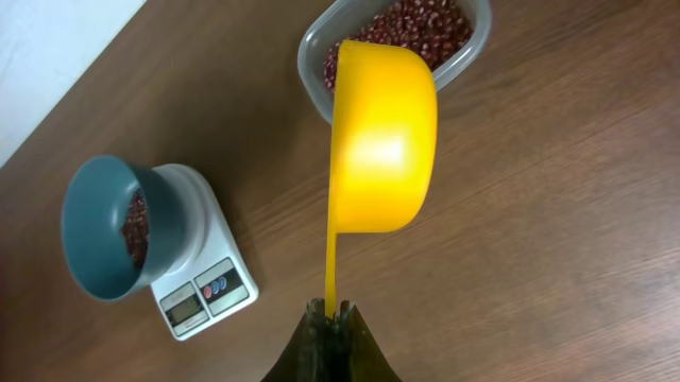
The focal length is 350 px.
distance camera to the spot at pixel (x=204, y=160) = 47.1 cm
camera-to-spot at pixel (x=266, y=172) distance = 42.8 cm
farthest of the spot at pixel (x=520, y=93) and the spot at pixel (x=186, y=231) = the spot at pixel (x=186, y=231)
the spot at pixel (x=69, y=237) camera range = 43.1 cm
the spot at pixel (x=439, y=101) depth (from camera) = 34.4 cm
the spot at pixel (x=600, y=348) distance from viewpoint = 28.3 cm
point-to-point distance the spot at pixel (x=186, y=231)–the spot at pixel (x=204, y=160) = 10.5 cm
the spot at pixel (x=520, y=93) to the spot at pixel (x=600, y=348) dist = 22.8 cm
